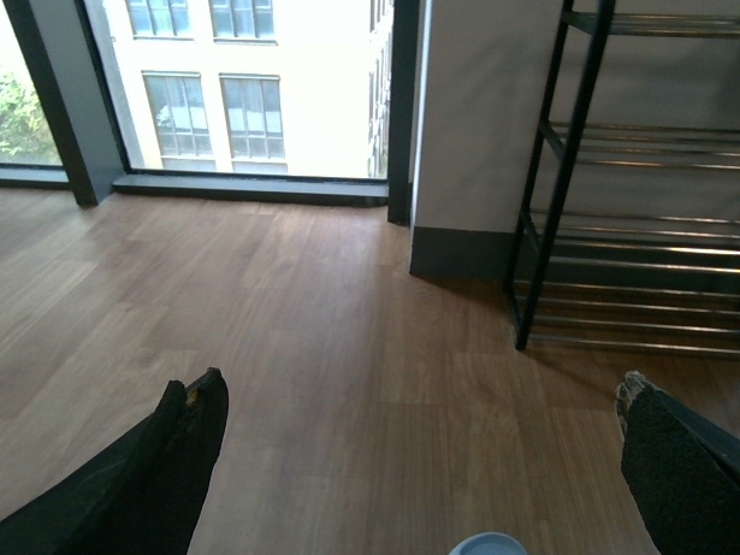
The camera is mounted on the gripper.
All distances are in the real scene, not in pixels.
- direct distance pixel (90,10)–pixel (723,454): 1600 millimetres
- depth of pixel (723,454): 72 millimetres
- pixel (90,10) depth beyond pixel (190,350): 414 millimetres
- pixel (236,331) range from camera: 894 millimetres
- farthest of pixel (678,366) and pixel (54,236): pixel (54,236)
